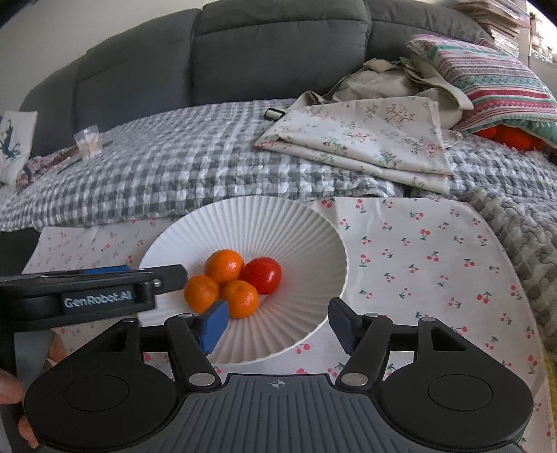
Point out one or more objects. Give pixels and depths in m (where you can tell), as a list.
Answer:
- folded floral cloth [366,139]: 0.396 m
- striped pillow [494,84]
- white ribbed plate [299,237]: 0.283 m
- red tomato [263,275]: 0.242 m

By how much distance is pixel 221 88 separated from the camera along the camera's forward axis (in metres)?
0.71

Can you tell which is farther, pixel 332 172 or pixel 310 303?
pixel 332 172

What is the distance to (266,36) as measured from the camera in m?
0.62

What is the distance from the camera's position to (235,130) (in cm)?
47.4

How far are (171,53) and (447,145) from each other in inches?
34.69

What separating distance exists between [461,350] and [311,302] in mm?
160

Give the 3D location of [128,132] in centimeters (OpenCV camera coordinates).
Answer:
(-46.4, -33.4, 65.3)

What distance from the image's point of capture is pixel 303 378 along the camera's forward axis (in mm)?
58

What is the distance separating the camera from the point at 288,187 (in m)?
0.35

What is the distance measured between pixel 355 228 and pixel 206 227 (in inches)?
7.11

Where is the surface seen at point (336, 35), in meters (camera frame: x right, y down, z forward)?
(0.173, -0.619, 0.588)

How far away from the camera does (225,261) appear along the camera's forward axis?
24.9 cm

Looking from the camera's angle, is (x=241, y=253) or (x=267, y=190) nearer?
(x=241, y=253)

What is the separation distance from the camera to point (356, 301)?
24.4cm

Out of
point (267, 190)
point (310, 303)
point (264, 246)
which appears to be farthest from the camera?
point (267, 190)

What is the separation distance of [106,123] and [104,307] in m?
1.00

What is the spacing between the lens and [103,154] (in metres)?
0.49
